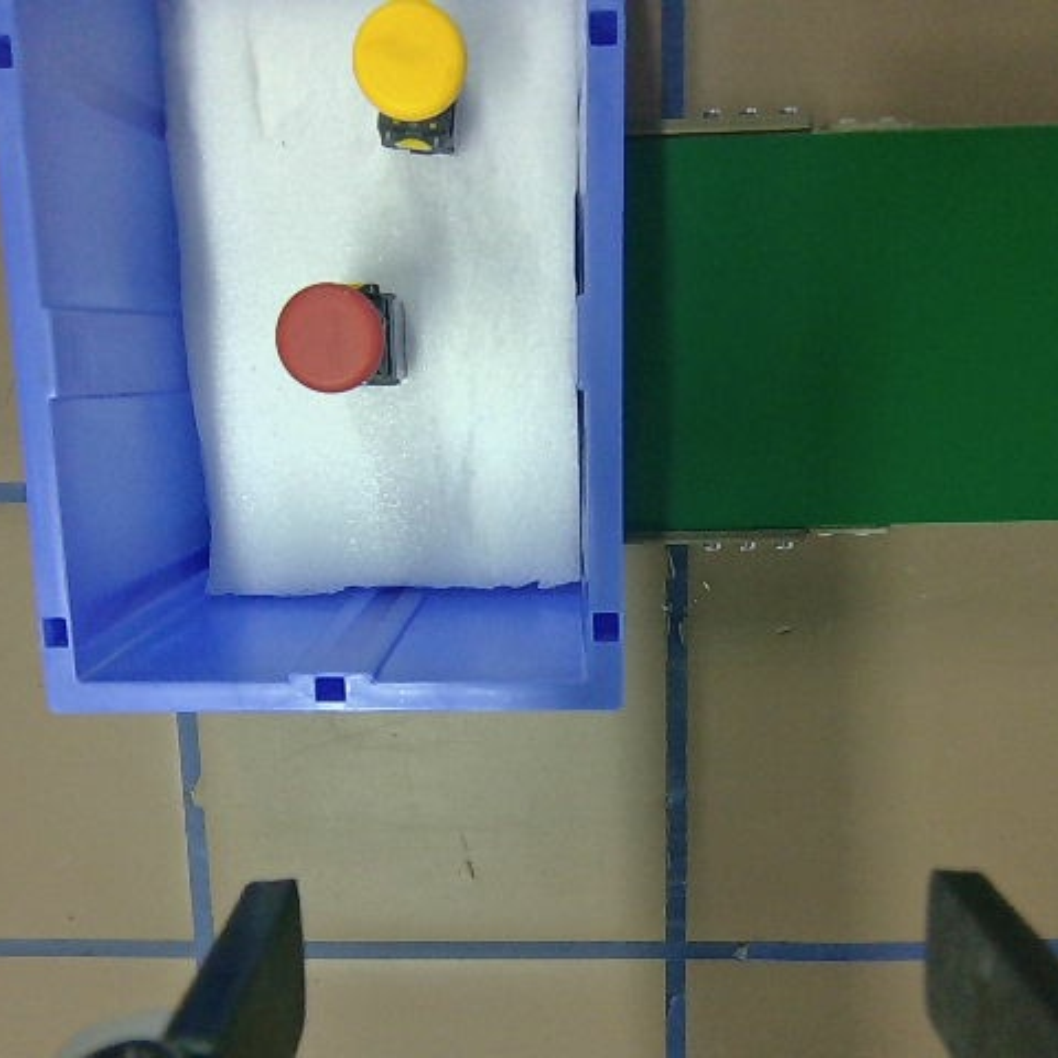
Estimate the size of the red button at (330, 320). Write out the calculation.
Physical size ≈ 3.7 cm
Opposite edges: (330, 283), (330, 391)
Size in pixels = 391 − 283 = 108 px
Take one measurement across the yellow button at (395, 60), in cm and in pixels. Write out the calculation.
Physical size ≈ 3.8 cm
Opposite edges: (353, 60), (466, 60)
Size in pixels = 466 − 353 = 113 px
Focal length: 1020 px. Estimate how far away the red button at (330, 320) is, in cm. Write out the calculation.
Distance = focal length × physical size ÷ size in pixels = 1020 × 3.7 ÷ 108 = 34.9 cm
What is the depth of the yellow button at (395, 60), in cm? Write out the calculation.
Distance = focal length × physical size ÷ size in pixels = 1020 × 3.8 ÷ 113 = 34.3 cm
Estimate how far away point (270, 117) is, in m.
0.423
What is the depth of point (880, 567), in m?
0.475
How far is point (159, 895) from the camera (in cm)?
51.8
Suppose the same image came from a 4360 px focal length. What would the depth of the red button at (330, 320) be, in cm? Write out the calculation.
Distance = focal length × physical size ÷ size in pixels = 4360 × 3.7 ÷ 108 = 149.4 cm
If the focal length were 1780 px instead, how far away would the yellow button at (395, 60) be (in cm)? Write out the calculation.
Distance = focal length × physical size ÷ size in pixels = 1780 × 3.8 ÷ 113 = 59.9 cm
